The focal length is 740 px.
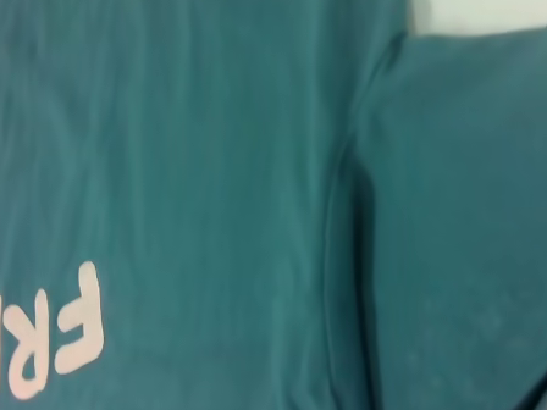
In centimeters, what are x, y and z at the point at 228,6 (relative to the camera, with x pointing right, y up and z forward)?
(-2.1, 9.2, 34.2)

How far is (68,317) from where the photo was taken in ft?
1.175

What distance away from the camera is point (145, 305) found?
0.328 meters

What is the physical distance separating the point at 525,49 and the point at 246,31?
0.130m

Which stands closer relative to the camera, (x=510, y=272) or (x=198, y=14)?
(x=510, y=272)

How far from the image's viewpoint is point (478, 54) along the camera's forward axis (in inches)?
10.09

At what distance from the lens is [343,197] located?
26.8 cm

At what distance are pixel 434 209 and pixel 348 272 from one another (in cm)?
3.7

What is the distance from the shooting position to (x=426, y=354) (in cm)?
24.3

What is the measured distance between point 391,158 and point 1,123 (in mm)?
266

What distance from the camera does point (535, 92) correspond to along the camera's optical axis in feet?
0.790

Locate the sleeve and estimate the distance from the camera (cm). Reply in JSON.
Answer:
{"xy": [492, 194], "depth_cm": 24.2}

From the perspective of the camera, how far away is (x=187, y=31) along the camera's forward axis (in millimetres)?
355

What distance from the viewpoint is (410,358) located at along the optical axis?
0.807ft

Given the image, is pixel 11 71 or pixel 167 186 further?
pixel 11 71

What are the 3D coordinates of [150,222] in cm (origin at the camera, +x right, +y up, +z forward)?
(-5.6, -0.8, 33.9)

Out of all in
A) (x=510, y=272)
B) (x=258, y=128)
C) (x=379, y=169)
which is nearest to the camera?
(x=510, y=272)

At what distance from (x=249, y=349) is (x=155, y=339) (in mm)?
52
